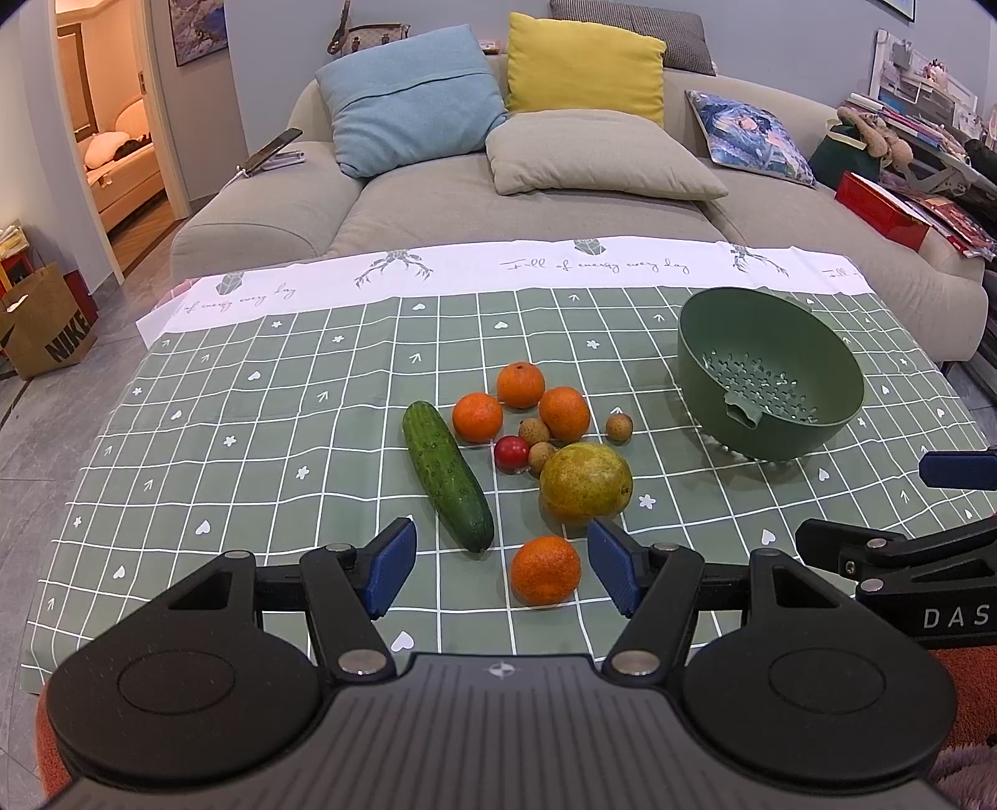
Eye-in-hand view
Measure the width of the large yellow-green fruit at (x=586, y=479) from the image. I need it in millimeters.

64 mm.

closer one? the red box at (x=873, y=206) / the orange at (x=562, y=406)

The orange.

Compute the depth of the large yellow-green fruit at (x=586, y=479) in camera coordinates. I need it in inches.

12.0 in.

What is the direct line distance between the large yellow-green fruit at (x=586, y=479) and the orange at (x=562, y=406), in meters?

0.089 m.

